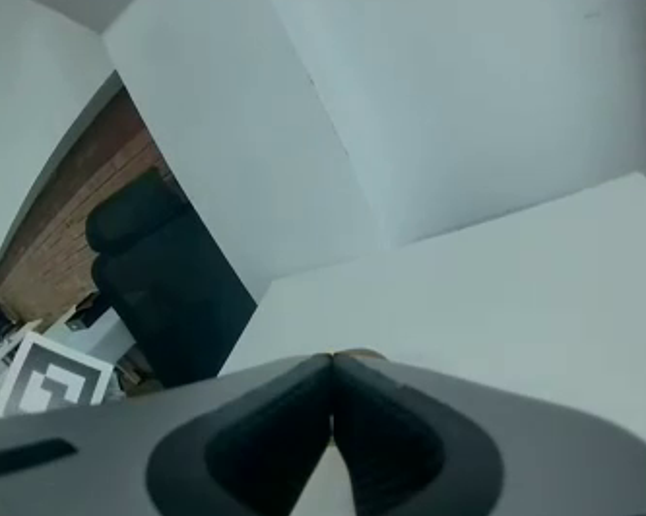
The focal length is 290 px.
Does the camera see the spot at pixel (191, 350) at a greater distance than the spot at pixel (404, 123)? Yes
From the spot at pixel (274, 291), how far is the spot at pixel (493, 344), in cm? Just the number. 44.4
Which one is closer up, the spot at pixel (109, 309) or the spot at pixel (274, 291)? spot at pixel (274, 291)
How far is the spot at pixel (482, 357) from where the picture was taken, in cm? Just the number. 30.1
Which has the larger distance to the camera, the spot at pixel (264, 193) or the spot at pixel (493, 344)? spot at pixel (264, 193)
